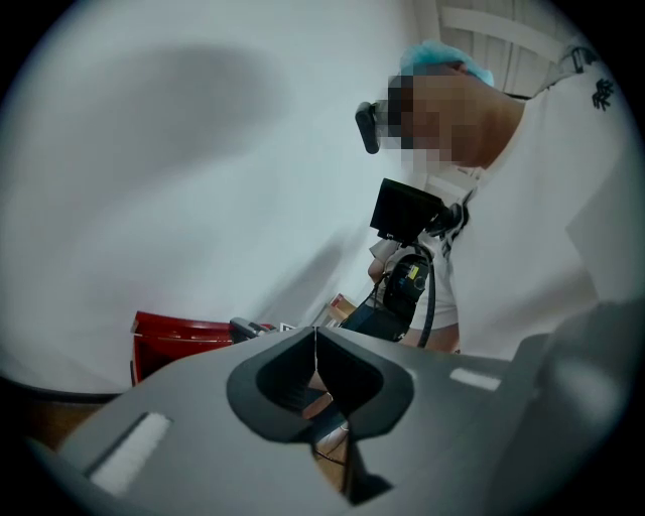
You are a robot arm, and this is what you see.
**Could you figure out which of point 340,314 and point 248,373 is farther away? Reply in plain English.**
Point 340,314 is further away.

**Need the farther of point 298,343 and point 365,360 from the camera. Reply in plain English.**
Point 298,343.

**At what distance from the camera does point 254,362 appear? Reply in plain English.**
I'd estimate 6.1 cm.

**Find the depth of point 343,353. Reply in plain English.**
Depth: 7.7 cm.

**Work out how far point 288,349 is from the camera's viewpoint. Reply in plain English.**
Close to 7.7 cm.

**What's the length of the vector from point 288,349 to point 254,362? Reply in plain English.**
Around 2.2 cm, point to point.

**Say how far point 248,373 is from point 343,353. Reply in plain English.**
Best guess: 5.0 cm.

